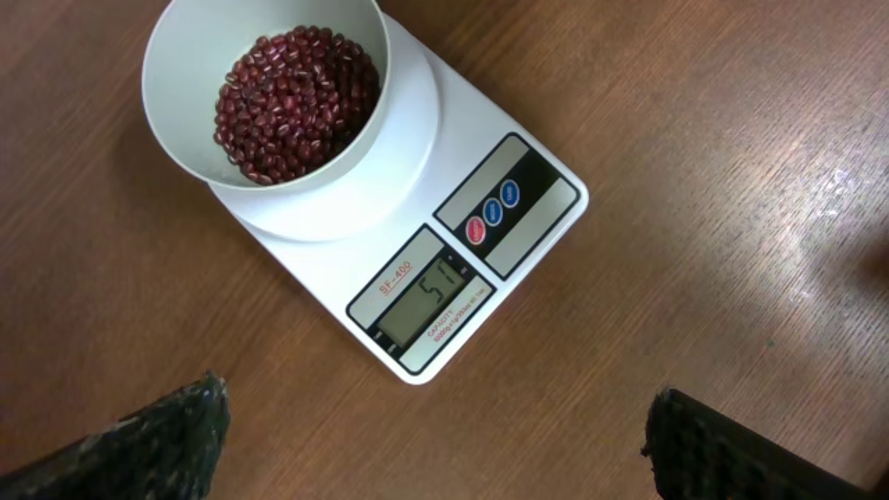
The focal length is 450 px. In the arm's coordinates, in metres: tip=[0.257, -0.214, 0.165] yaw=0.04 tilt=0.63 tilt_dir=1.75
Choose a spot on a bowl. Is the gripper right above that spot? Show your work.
Bowl: at (209, 29)
Where the gripper would land: (474, 357)
Error right in the picture ≈ -0.127 m
Error up in the picture ≈ 0.161 m
Picture right, in the arm's axes = (cos(yaw), sin(yaw)) = (cos(0.04), sin(0.04)) = (0.999, 0.040)
Picture up, in the arm's axes = (-sin(yaw), cos(yaw)) = (-0.040, 0.999)
Move = error right · picture right + error up · picture up = -0.127 · (0.999, 0.040) + 0.161 · (-0.040, 0.999) = (-0.133, 0.156) m
Target = tip + move = (0.257, -0.214) + (-0.133, 0.156) = (0.124, -0.058) m
Length of the move = √((-0.133)² + 0.156²) = 0.205 m
Lined up (within 0.02 m)? 0.205 ≥ 0.02, so no
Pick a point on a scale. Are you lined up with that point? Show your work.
Scale: at (411, 243)
Where the gripper would land: (474, 357)
Error right in the picture ≈ -0.033 m
Error up in the picture ≈ 0.064 m
Picture right, in the arm's axes = (cos(yaw), sin(yaw)) = (cos(0.04), sin(0.04)) = (0.999, 0.040)
Picture up, in the arm's axes = (-sin(yaw), cos(yaw)) = (-0.040, 0.999)
Move = error right · picture right + error up · picture up = -0.033 · (0.999, 0.040) + 0.064 · (-0.040, 0.999) = (-0.036, 0.063) m
Target = tip + move = (0.257, -0.214) + (-0.036, 0.063) = (0.221, -0.151) m
Length of the move = √((-0.036)² + 0.063²) = 0.073 m
Lined up (within 0.02 m)? 0.073 ≥ 0.02, so no
